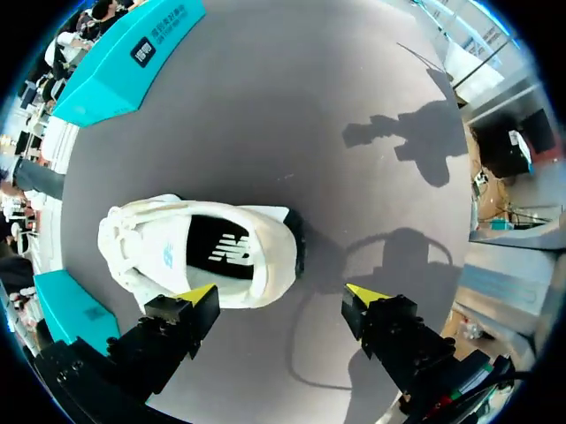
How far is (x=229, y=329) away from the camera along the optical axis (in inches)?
8.63

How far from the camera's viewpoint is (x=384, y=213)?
217mm

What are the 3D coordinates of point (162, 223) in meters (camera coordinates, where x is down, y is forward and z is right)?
(0.006, 0.137, -0.102)

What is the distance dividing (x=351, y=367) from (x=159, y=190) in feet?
1.318

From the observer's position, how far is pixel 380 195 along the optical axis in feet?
0.713

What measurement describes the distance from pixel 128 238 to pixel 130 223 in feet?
0.053

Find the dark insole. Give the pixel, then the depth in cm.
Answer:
[220, 252], 17.9 cm

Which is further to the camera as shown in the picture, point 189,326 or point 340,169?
point 340,169

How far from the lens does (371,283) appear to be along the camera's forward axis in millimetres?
215

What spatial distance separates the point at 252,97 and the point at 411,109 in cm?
25.8

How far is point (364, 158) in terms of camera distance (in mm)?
219

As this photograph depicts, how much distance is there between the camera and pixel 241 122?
226 millimetres

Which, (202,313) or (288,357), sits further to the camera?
(288,357)

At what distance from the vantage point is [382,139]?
0.219 metres

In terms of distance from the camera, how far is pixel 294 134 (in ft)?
0.732

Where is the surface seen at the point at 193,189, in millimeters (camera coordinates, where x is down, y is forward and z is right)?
(-35, 225, -116)

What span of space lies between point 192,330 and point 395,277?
250 millimetres

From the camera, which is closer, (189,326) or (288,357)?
(189,326)
